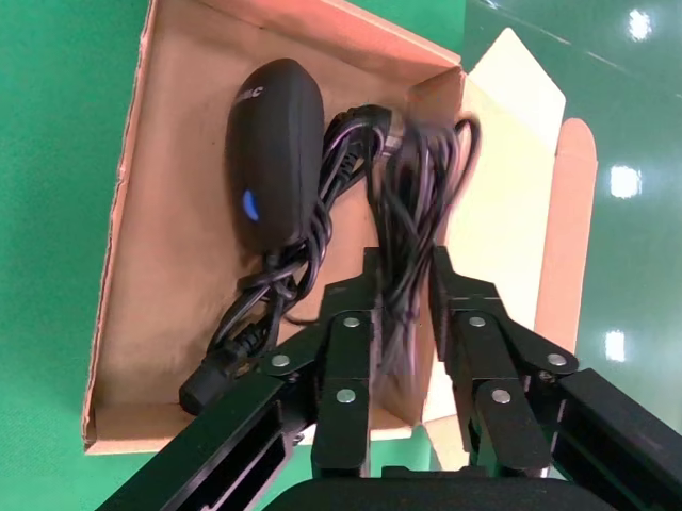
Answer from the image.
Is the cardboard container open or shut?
It is open, with its flap folded out to the right.

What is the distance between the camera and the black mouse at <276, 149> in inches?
9.5in

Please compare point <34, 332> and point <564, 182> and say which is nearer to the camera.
point <34, 332>

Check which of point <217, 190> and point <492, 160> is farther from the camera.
point <492, 160>

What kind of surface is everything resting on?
A smooth green surface

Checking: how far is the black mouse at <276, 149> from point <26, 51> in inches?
5.1in

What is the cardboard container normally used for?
Storing or shipping things

